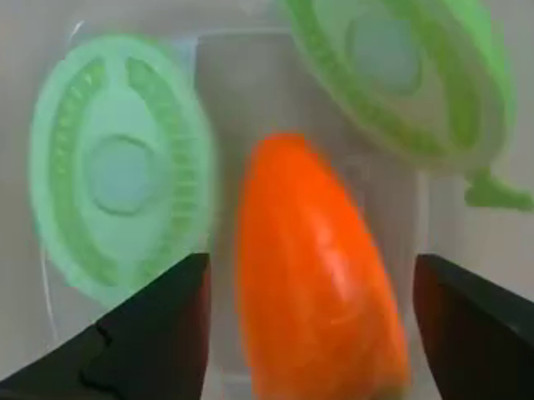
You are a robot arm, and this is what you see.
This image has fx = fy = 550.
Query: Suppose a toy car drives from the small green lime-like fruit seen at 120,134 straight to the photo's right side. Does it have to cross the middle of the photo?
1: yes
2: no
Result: 1
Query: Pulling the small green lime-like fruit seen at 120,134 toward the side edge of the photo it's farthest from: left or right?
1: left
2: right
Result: 2
